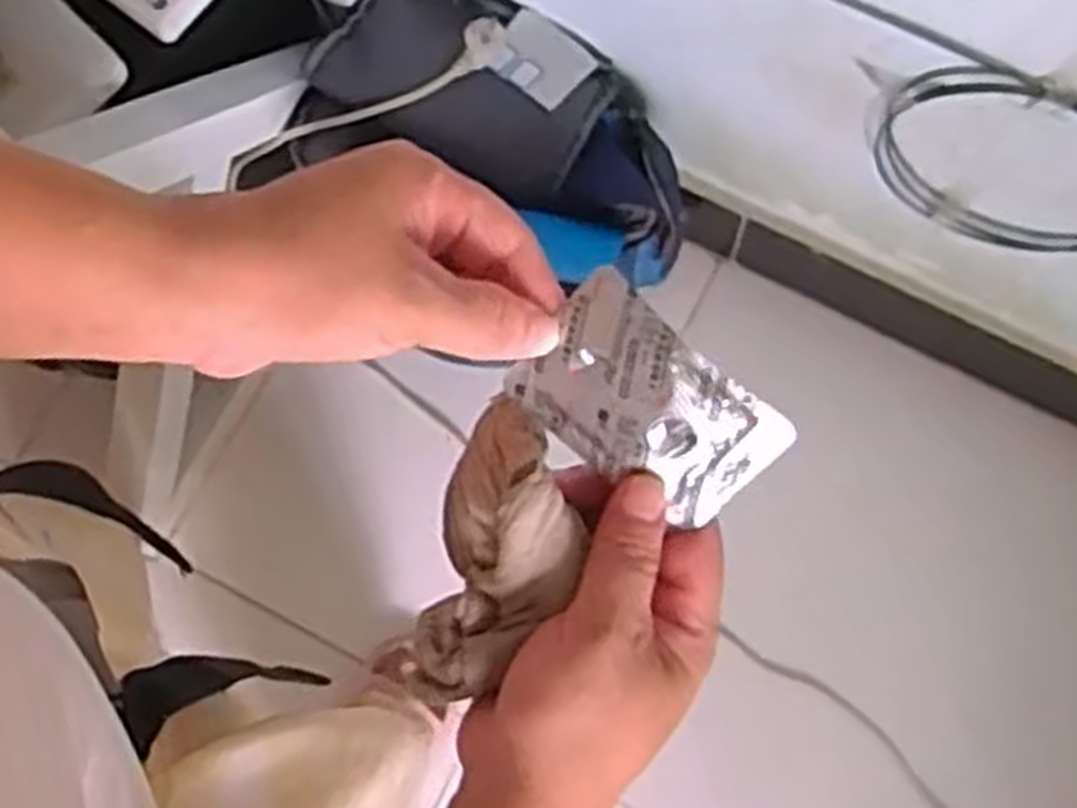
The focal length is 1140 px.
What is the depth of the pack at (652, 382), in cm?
35.9
